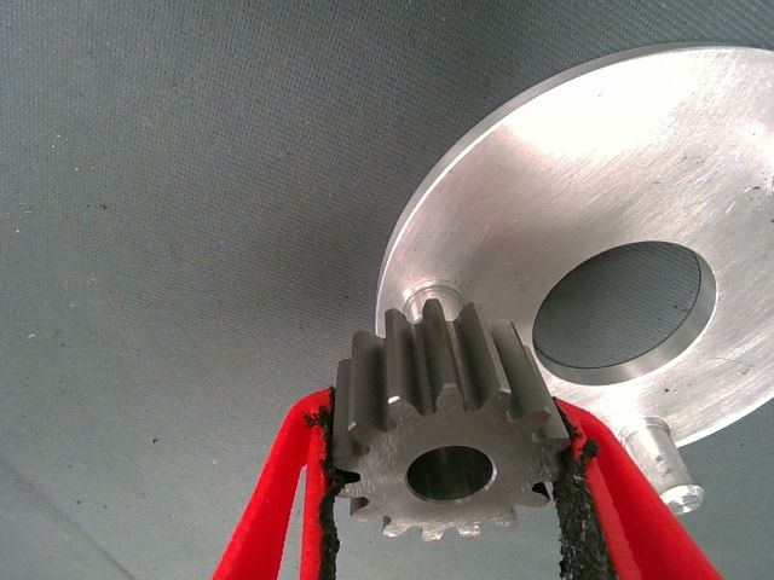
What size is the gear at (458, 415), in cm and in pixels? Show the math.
True size ≈ 3.6 cm
Endpoints: (333, 451), (547, 391)
Apparent size = √((547 − 333)² + (451 − 391)²) = 222 px
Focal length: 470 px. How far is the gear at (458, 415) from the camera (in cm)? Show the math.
Distance from the camera = focal length × true size ÷ apparent size = 470 × 3.6 ÷ 222 = 7.6 cm
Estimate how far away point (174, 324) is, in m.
0.129
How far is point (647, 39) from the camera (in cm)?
9.5
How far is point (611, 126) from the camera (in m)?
0.099
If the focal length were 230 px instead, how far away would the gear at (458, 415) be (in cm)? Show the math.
Distance from the camera = focal length × true size ÷ apparent size = 230 × 3.6 ÷ 222 = 3.7 cm
